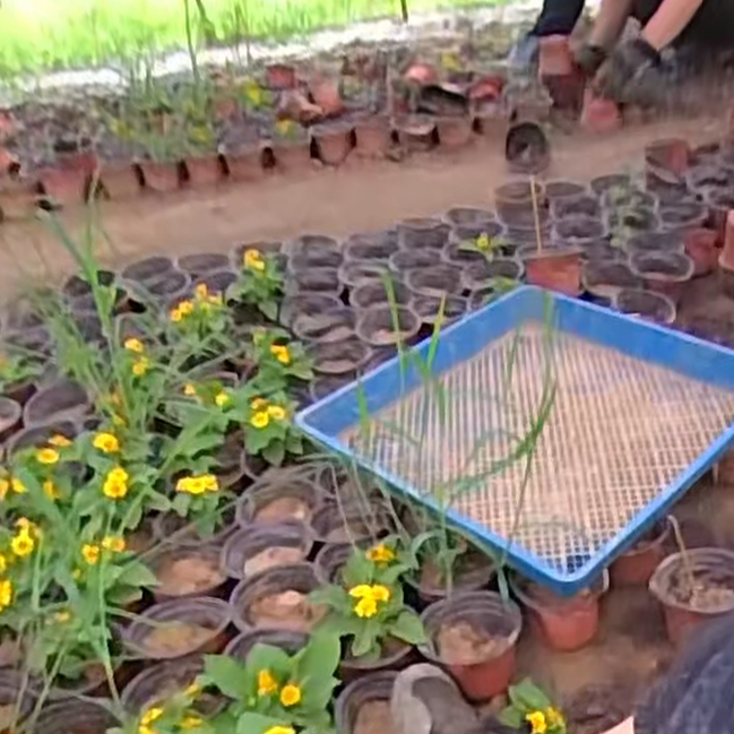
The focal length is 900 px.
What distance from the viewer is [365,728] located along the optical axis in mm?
788

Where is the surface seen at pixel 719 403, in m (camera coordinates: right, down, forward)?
(0.419, 0.038, 1.025)

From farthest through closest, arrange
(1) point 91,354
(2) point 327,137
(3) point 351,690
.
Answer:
(2) point 327,137 > (1) point 91,354 > (3) point 351,690

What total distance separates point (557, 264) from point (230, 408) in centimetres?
53.6

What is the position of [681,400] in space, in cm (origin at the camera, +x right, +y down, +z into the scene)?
(38.1, 3.7, 105.4)

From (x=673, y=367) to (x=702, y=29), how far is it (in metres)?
1.392

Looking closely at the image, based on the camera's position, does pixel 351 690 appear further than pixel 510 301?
No

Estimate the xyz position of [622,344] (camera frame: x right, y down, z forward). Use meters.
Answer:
(0.340, -0.032, 1.177)

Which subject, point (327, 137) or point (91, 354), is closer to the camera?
point (91, 354)

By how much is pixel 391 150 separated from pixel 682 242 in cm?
93.5

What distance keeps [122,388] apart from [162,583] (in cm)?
38.2

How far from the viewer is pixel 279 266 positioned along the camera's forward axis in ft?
5.226

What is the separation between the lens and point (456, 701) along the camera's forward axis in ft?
2.480

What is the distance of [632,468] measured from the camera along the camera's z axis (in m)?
0.961

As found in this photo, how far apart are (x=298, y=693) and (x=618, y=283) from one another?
2.869ft

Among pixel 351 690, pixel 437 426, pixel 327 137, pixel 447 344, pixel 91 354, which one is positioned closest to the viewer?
pixel 351 690

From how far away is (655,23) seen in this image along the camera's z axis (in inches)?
80.45

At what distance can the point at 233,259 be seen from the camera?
172.8cm

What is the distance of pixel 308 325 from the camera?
147.5 centimetres

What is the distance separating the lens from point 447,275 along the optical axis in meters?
1.526

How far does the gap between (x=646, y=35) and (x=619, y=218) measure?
76.8 centimetres

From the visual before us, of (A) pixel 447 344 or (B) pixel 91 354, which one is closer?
(A) pixel 447 344

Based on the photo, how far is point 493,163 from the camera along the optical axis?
2.050 m
